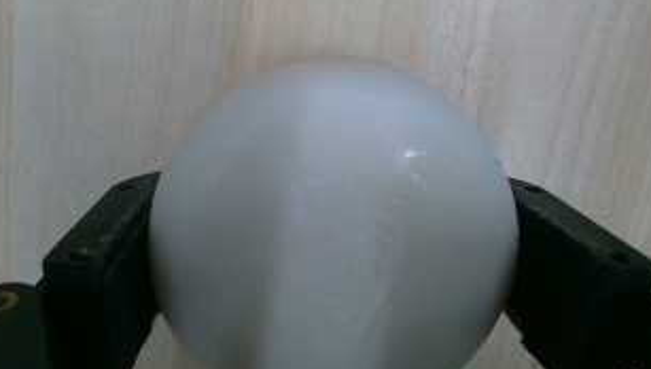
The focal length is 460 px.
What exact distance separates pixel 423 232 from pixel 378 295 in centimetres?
1.2

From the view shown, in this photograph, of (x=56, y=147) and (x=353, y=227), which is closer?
(x=353, y=227)

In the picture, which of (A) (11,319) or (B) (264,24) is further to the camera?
(B) (264,24)

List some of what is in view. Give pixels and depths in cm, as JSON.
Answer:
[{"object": "ball", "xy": [331, 238], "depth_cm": 7.3}]

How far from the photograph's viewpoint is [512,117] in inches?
4.37

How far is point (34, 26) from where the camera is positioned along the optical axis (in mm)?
97

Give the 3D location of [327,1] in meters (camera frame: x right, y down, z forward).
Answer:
(0.000, -0.041, 0.101)

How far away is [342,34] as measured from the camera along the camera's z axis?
103mm

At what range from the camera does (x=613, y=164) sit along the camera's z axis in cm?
11.6

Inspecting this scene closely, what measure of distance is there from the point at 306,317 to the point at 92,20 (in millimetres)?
80

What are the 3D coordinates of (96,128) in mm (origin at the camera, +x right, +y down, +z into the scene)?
(-54, -13, 103)

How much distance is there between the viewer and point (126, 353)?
0.072 m

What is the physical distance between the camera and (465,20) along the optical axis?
0.345ft

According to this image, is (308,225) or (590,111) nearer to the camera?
(308,225)

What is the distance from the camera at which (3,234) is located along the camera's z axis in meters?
0.106

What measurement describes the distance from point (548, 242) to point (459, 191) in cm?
1.9

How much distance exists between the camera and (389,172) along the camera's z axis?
2.81 inches
